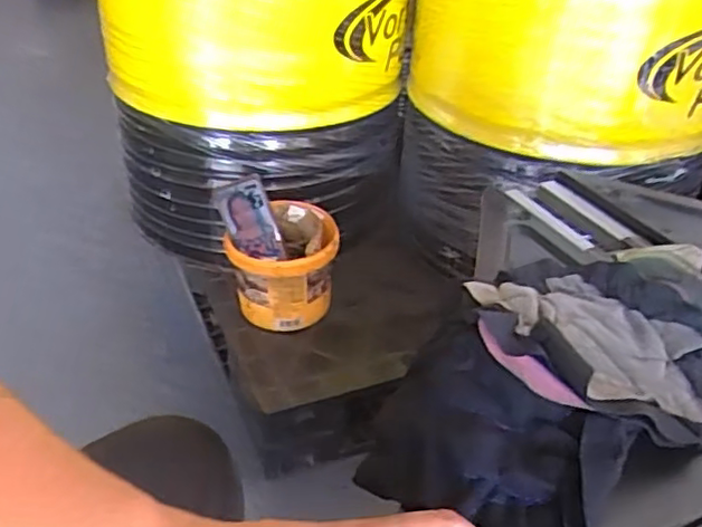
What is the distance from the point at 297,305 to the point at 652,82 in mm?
646

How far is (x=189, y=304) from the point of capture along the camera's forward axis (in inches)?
57.10

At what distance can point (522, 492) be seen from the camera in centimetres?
33.3

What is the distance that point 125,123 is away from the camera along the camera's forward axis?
48.96 inches

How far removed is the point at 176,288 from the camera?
1.47m

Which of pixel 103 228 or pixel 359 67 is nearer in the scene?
pixel 359 67

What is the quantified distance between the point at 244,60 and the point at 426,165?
38.1 cm

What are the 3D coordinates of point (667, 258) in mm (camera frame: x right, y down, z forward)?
(221, -4, 485)

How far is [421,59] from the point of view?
4.100 feet

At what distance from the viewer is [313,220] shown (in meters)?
1.18

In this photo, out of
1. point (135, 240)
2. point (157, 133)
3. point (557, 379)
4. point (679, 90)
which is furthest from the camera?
point (135, 240)

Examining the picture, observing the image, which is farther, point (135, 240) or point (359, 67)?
point (135, 240)

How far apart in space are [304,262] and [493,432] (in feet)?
2.42

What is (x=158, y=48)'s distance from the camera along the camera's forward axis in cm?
112.3

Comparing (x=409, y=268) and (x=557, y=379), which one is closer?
(x=557, y=379)

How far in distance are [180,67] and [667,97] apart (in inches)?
30.18

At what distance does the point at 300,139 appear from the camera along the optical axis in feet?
3.84

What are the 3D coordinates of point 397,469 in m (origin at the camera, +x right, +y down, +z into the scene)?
(0.023, 0.101, 0.340)

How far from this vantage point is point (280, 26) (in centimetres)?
107.0

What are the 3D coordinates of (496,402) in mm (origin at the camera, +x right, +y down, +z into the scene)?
(77, 73, 366)

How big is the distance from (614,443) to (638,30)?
83.9 cm

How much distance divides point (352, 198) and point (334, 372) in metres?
0.35

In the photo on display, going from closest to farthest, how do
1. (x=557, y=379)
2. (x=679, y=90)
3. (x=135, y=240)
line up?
(x=557, y=379) < (x=679, y=90) < (x=135, y=240)
